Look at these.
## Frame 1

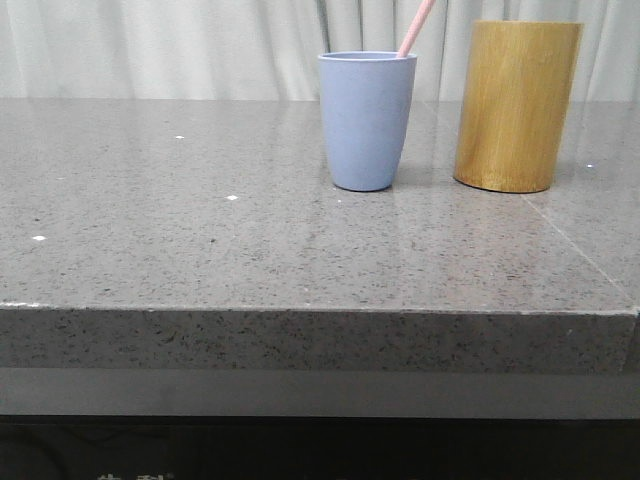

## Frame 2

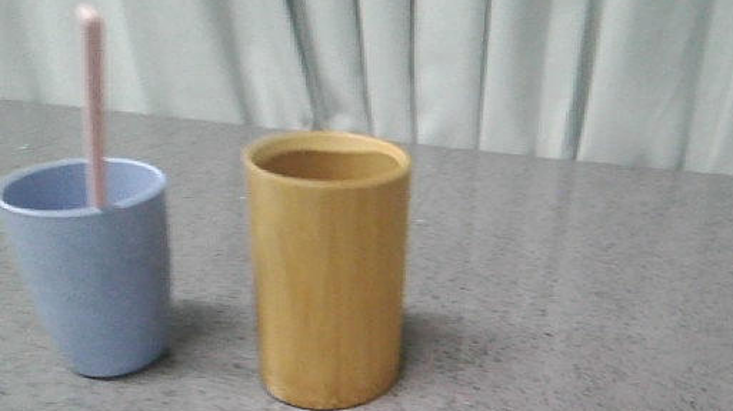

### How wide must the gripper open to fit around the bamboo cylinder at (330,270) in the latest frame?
7.6 centimetres

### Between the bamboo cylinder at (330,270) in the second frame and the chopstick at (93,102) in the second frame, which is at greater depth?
The bamboo cylinder

